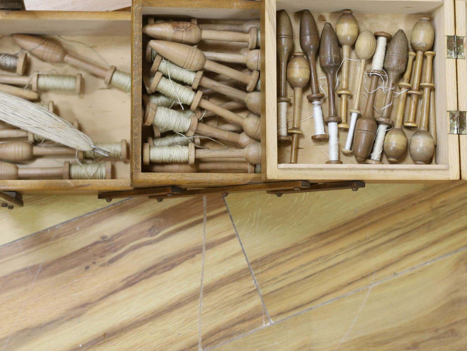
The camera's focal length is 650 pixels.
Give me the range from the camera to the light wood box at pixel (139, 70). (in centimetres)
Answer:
51.8 centimeters
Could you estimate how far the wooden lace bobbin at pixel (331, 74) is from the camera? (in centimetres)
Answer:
54.5 centimeters
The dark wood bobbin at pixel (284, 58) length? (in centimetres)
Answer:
10.9 centimeters
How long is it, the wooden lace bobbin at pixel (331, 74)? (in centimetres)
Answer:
11.6 centimeters
